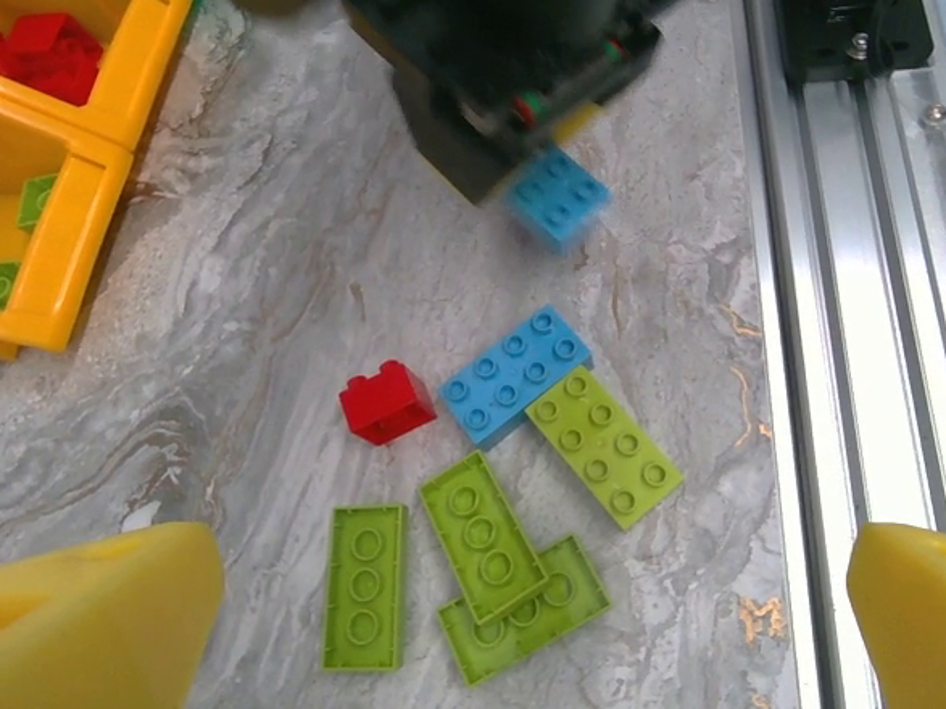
Is the list [the loose red brick @ (389, 400), the small blue brick @ (560, 199)] already sorted by image x from smallest to largest, with x growing rightward?
A: no
B: yes
-> B
Cropping away the upper part of the picture bit by bit, which of the small blue brick @ (560, 199) or the blue eight-stud brick @ (513, 376) is the last to remain?
A: the blue eight-stud brick
B: the small blue brick
-> A
If the lime brick @ (605, 445) were pushed straight away from the loose red brick @ (389, 400), which way would it move from the camera's view, right or left?
A: right
B: left
-> A
